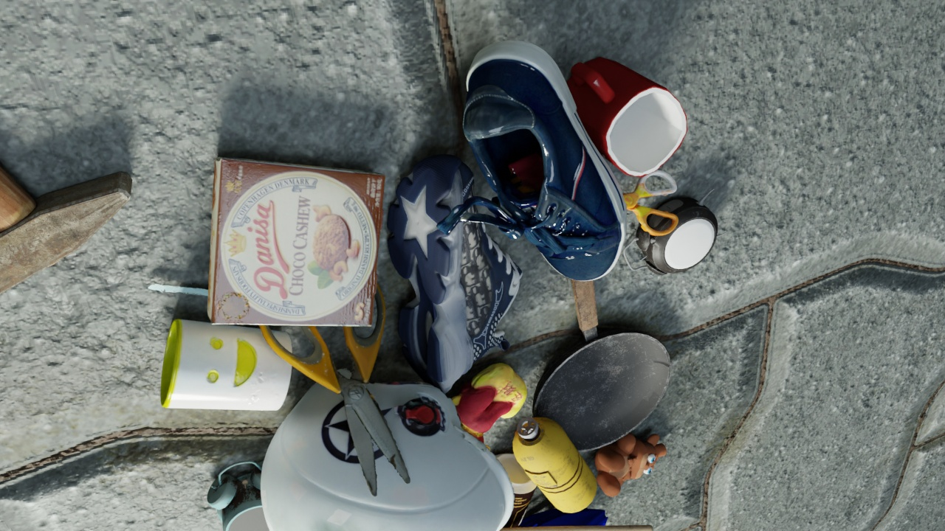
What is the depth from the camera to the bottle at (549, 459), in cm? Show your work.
Edges: (522, 420), (585, 508)
Actual size across the view ~ 13.8 cm
Apparent size = sqrt((585 - 522)**2 + (508 - 420)**2) = 108 px
Focal length ~ 680 px
Depth = focal length * actual size / apparent size = 680 * 13.8 / 108 = 86.9 cm
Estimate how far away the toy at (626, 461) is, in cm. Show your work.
Edges: (597, 482), (659, 436)
Actual size across the view ~ 11.4 cm
Apparent size = sqrt((659 - 597)**2 + (482 - 436)**2) = 77 px
Depth = focal length * actual size / apparent size = 680 * 11.4 / 77 = 100.7 cm
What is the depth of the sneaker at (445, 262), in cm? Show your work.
Edges: (423, 159), (451, 387)
Actual size across the view ~ 23.8 cm
Apparent size = sqrt((451 - 423)**2 + (387 - 159)**2) = 230 px
Depth = focal length * actual size / apparent size = 680 * 23.8 / 230 = 70.4 cm
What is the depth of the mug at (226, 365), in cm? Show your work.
Edges: (162, 368), (292, 368)
Actual size across the view ~ 12.6 cm
Apparent size = 292 - 162 = 130 px
Depth = focal length * actual size / apparent size = 680 * 12.6 / 130 = 65.9 cm
